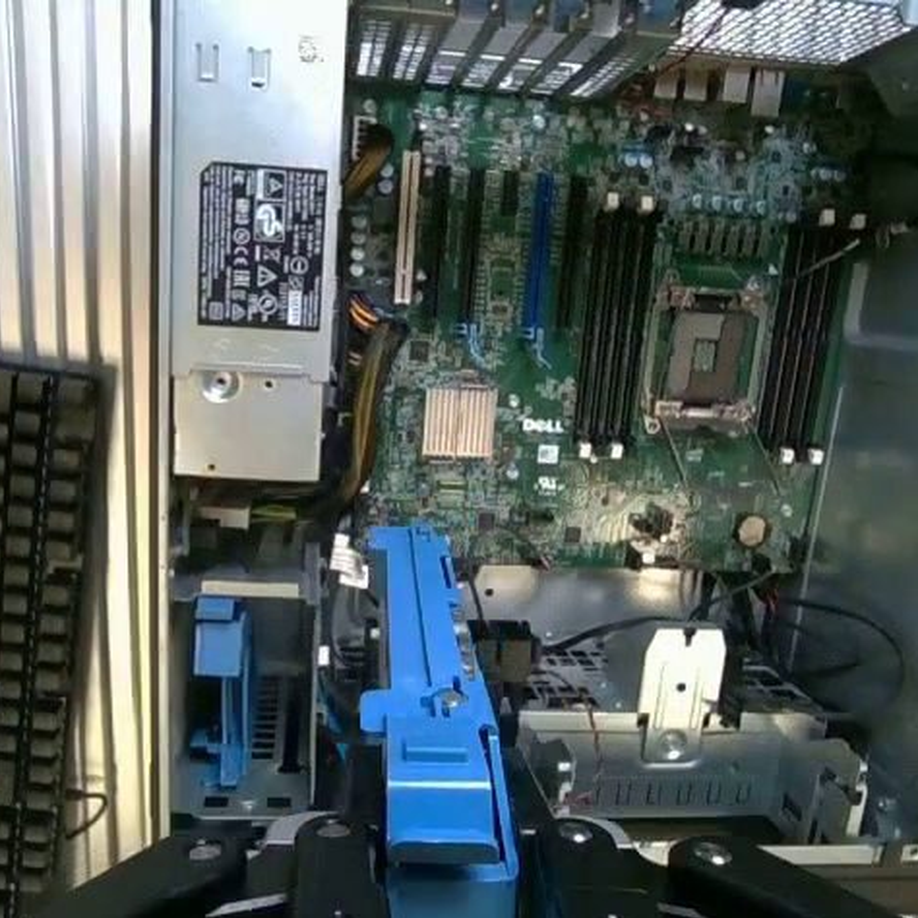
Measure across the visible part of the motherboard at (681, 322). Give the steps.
Actual size ≈ 29.3 cm
Edges: (392, 315), (838, 326)
Size in the image = sqrt((838 - 392)^2 + (326 - 315)^2) = 446 px
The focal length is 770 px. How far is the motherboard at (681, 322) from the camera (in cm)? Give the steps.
Depth = focal length * actual size / size in the image = 770 * 29.3 / 446 = 50.6 cm
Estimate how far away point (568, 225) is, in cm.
46.1
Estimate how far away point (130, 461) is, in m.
0.499
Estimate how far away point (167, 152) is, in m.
0.299
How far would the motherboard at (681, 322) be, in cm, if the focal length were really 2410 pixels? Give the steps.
Depth = focal length * actual size / size in the image = 2410 * 29.3 / 446 = 158.3 cm
